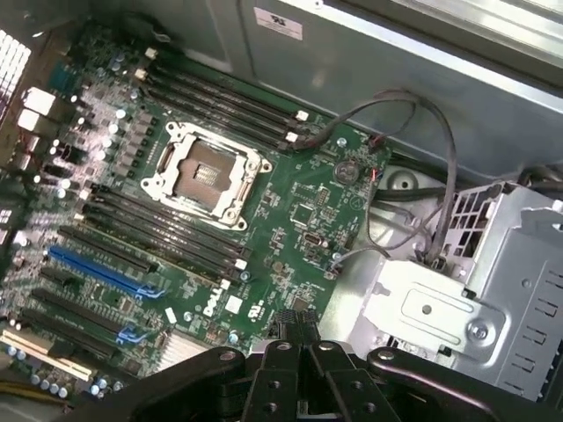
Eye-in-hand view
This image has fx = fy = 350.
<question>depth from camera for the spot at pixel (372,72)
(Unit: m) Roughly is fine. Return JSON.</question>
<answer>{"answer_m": 0.21}</answer>
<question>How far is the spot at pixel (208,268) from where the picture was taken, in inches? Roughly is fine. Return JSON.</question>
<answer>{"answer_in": 12}</answer>
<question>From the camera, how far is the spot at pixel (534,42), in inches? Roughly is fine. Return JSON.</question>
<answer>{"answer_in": 6}</answer>
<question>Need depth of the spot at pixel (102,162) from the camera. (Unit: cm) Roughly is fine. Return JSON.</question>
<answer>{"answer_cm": 31}</answer>
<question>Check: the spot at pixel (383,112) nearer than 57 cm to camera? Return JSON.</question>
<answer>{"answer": true}</answer>
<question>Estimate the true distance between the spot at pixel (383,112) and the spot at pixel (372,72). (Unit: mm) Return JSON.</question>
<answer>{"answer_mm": 52}</answer>
